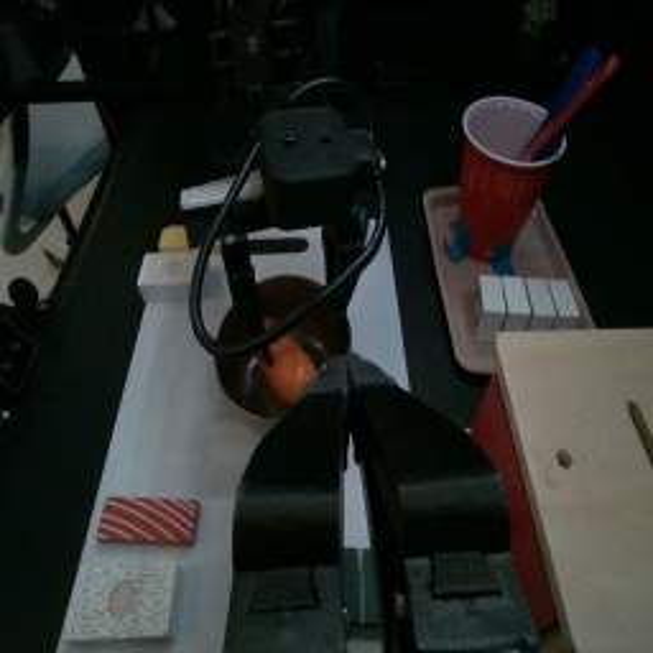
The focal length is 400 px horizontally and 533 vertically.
Whats the length of the small red-and-white striped block at 126,521
0.07 m
The pinkish tray at 536,253 or the small red-and-white striped block at 126,521, farther from camera?
the pinkish tray
Can you measure the pinkish tray at 536,253 to the small red-and-white striped block at 126,521?
0.47 m
